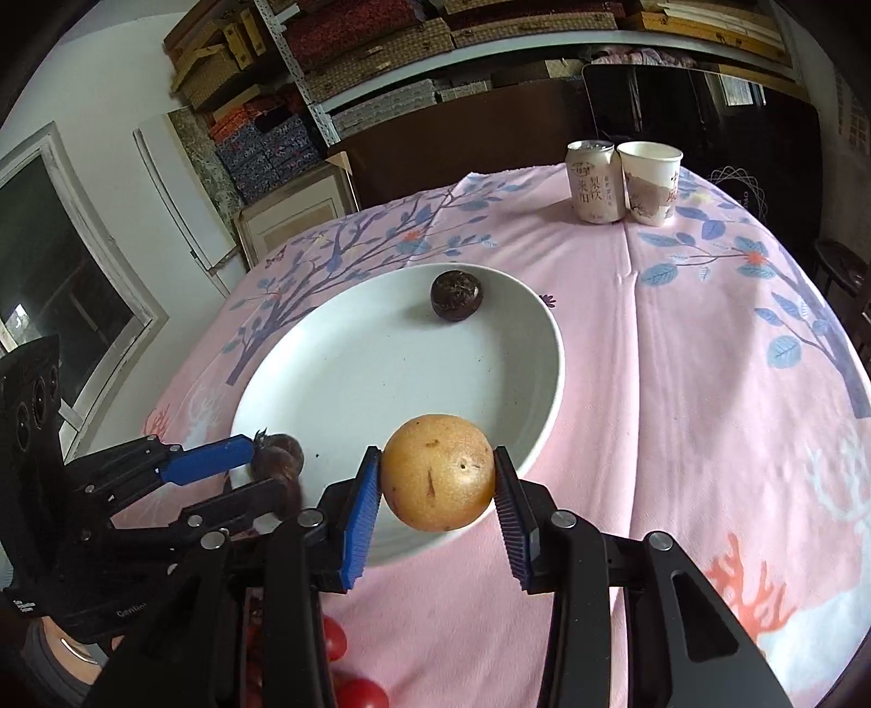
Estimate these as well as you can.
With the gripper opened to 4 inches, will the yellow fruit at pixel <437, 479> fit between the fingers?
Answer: Yes
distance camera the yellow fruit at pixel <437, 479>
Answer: Roughly 4 inches.
